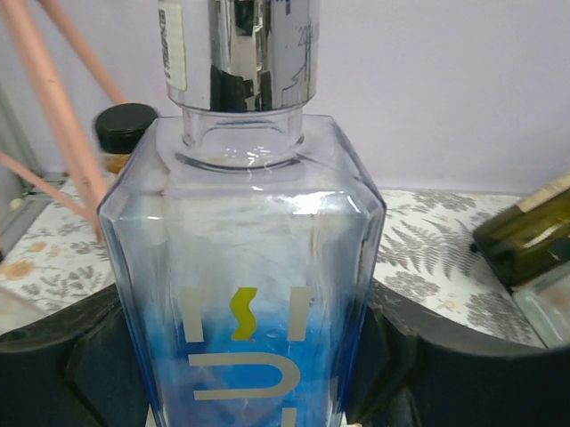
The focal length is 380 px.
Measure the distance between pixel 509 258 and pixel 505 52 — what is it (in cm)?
23.8

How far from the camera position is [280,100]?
7.9cm

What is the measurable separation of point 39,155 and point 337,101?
0.459 m

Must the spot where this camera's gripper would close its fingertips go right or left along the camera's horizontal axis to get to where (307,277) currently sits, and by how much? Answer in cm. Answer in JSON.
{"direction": "right", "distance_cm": 1.7}

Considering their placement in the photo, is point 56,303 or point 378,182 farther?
point 378,182

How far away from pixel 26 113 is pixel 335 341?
60.3cm

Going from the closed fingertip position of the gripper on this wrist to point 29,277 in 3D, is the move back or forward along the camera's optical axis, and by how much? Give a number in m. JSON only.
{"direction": "forward", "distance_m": 0.258}

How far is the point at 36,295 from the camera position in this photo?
15.30 inches

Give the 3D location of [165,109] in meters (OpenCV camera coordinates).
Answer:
(-0.164, -0.142, 0.514)

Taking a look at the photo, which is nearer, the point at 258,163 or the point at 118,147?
the point at 258,163

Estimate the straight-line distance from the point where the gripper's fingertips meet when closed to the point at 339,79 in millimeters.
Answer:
385

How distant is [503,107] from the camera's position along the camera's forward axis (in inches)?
19.43

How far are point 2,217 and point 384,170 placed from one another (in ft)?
1.824

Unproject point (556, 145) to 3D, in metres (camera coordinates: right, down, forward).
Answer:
(0.355, -0.089, 0.525)

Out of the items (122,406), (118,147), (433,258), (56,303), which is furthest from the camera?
(433,258)

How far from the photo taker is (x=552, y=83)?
1.550ft

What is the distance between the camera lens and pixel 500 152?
1.757 feet

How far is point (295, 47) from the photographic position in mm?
76

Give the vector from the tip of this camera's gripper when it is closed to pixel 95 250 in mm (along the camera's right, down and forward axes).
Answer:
(-214, 24, 293)

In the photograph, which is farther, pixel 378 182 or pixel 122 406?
pixel 378 182

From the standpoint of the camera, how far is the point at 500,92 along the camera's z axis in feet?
1.579

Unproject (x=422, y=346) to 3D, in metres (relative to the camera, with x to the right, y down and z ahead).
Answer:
(0.024, 0.024, 0.069)

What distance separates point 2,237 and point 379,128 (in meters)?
0.508

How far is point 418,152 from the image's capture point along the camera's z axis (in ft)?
1.778

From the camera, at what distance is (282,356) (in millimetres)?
93

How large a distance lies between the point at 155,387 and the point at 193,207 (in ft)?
0.182

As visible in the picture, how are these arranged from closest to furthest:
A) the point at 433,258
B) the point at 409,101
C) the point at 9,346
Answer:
1. the point at 9,346
2. the point at 433,258
3. the point at 409,101
